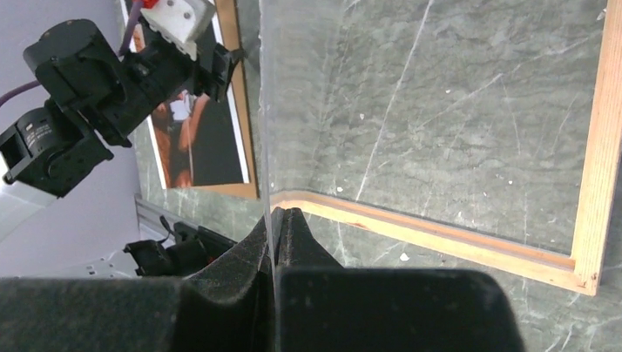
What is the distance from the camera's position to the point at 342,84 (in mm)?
424

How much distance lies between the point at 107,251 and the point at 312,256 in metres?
0.922

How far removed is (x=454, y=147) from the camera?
35.5cm

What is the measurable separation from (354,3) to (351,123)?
126mm

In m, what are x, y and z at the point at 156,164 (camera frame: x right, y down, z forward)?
(-0.326, -0.025, 0.785)

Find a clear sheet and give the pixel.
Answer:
(267,132)

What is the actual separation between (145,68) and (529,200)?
1.284 feet

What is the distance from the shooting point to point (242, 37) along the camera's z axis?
51.7 centimetres

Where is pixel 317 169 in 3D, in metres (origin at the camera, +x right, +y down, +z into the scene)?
(0.008, -0.008, 0.478)

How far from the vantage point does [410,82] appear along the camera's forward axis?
1.210 feet

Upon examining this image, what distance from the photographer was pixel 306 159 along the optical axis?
0.489 meters

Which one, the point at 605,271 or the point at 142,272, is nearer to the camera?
the point at 605,271

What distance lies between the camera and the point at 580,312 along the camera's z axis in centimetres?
31.4

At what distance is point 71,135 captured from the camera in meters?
0.361

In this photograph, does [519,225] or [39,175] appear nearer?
[519,225]

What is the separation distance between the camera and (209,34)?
55.7 centimetres

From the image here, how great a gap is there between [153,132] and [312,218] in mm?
430

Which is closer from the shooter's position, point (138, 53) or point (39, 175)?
point (39, 175)
